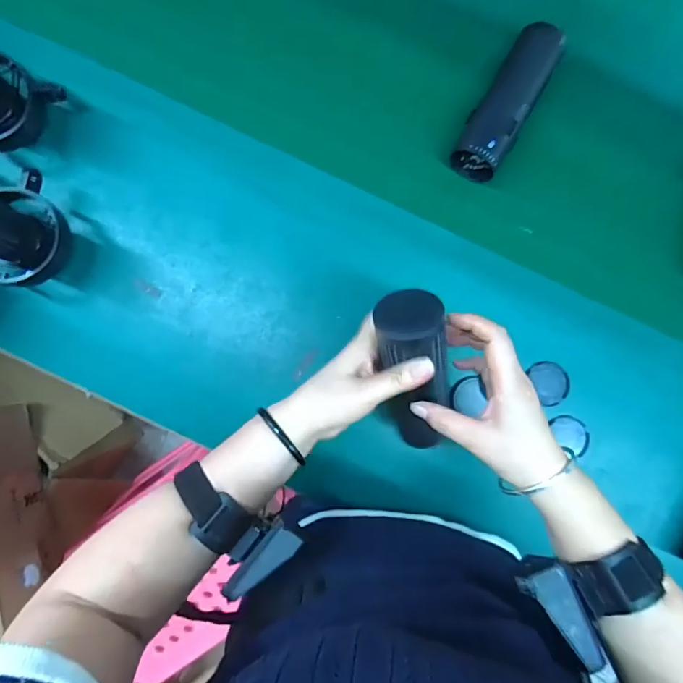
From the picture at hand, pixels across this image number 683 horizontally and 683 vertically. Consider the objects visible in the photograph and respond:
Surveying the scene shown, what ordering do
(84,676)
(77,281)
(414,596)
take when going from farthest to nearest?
(77,281) → (414,596) → (84,676)

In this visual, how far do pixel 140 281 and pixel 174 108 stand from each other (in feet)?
0.691

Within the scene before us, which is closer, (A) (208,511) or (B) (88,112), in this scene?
(A) (208,511)

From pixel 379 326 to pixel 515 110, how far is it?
31.6 cm

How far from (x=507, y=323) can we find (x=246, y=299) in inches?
12.21

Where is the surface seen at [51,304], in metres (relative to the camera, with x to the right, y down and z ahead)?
(-0.337, -0.042, 0.499)

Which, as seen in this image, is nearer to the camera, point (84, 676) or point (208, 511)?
point (84, 676)

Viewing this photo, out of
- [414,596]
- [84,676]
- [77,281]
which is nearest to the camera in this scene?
[84,676]

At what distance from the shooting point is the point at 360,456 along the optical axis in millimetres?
505

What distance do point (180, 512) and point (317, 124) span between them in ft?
1.478

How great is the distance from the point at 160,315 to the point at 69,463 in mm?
581

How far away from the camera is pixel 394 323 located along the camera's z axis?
0.324 metres

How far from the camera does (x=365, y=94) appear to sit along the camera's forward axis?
52.2 cm

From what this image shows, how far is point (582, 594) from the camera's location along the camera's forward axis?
29.2 cm

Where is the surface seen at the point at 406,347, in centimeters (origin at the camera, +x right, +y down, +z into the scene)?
(4.8, 0.5, 31.6)

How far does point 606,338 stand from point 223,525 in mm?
472

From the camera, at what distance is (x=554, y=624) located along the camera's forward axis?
0.284 metres

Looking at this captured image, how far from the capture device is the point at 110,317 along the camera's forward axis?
509 millimetres

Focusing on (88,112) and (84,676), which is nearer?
(84,676)

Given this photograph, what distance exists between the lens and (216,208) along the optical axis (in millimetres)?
506

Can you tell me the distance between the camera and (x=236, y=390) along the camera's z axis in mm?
498

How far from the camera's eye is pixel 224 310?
0.497 m

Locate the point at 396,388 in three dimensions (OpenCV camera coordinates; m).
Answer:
(0.042, 0.035, 0.323)
